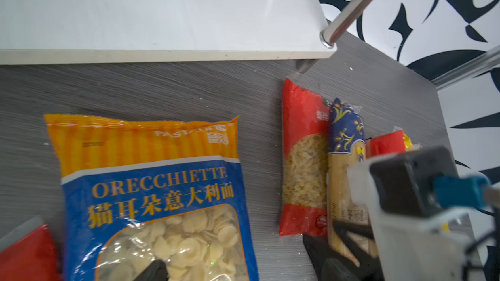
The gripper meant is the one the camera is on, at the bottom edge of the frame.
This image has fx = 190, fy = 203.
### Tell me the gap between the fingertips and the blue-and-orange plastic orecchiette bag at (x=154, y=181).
0.114 m

